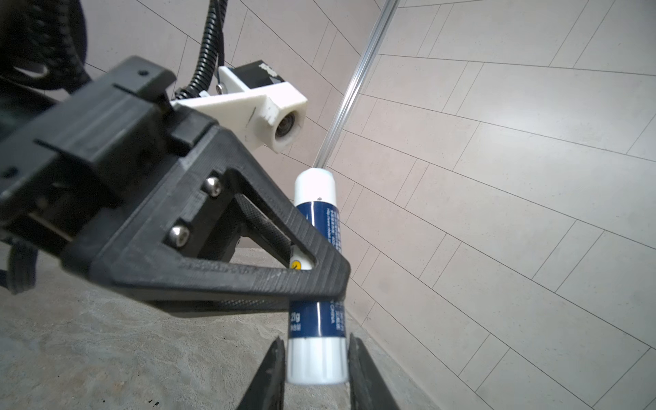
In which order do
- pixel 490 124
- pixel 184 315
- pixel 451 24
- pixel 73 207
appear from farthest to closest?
pixel 451 24 → pixel 490 124 → pixel 184 315 → pixel 73 207

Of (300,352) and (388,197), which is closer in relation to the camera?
(300,352)

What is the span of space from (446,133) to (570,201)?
279mm

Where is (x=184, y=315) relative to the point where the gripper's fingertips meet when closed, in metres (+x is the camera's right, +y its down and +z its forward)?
(-0.062, -0.008, 0.016)

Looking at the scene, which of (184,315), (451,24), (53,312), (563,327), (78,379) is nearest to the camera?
(184,315)

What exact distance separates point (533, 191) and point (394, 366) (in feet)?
1.56

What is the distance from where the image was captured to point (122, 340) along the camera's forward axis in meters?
0.33

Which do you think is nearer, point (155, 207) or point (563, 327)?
point (155, 207)

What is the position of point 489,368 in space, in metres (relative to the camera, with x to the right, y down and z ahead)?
(0.371, 0.293, 0.491)

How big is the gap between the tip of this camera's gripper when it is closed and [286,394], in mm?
359

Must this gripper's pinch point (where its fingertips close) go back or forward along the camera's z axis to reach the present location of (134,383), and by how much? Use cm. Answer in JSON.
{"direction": "forward", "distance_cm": 20.2}

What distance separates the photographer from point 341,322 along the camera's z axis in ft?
0.31

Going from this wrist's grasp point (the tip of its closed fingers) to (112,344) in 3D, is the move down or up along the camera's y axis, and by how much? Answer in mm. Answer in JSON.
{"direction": "down", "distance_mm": 111}

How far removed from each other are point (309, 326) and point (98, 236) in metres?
0.07

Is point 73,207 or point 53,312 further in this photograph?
point 53,312

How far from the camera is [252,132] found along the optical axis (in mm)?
147

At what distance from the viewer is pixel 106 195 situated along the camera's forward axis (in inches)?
2.78

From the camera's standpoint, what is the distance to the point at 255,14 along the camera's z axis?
0.55 m

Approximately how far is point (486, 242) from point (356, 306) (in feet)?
1.25

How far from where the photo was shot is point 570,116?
455 mm

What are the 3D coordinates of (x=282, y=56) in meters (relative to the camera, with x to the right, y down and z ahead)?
(-0.092, -0.416, 0.623)

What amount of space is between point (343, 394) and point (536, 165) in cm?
58.0

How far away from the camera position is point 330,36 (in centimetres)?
68.3

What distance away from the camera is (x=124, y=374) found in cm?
29.9

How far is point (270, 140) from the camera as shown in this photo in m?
0.15

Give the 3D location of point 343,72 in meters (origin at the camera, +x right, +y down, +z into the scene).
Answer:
(0.091, -0.460, 0.761)
